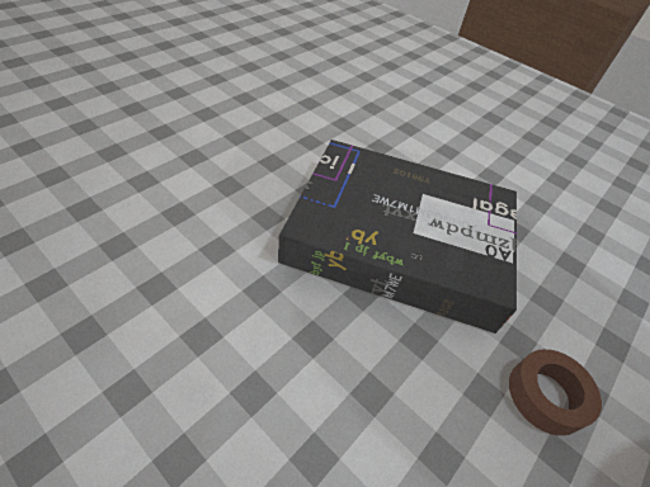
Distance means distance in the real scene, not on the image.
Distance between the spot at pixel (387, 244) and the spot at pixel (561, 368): 0.153 meters
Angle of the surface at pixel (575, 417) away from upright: 90 degrees
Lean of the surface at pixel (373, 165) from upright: 90 degrees
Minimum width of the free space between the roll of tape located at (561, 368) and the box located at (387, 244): 0.027 meters
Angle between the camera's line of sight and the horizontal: 49 degrees
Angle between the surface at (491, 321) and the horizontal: 90 degrees
